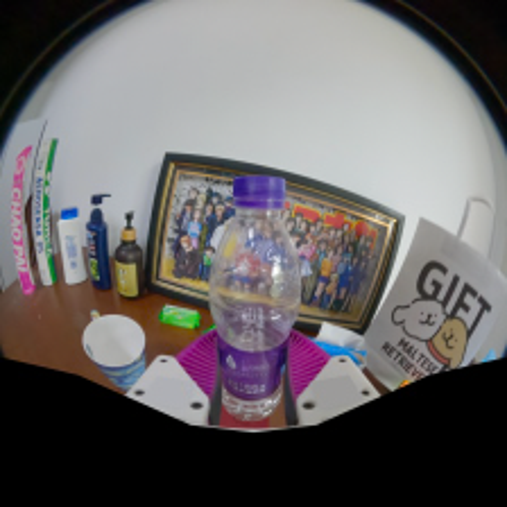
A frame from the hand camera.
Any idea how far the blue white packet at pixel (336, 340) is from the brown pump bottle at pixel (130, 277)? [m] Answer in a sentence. Taking depth into account, the blue white packet at pixel (336, 340) and the brown pump bottle at pixel (130, 277) are 0.437 meters apart.
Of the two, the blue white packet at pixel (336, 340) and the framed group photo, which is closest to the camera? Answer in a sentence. In the comparison between the blue white packet at pixel (336, 340) and the framed group photo, the closer to the camera is the blue white packet.
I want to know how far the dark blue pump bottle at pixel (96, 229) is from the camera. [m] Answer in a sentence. Along the camera's viewing axis, the dark blue pump bottle at pixel (96, 229) is 0.333 meters out.
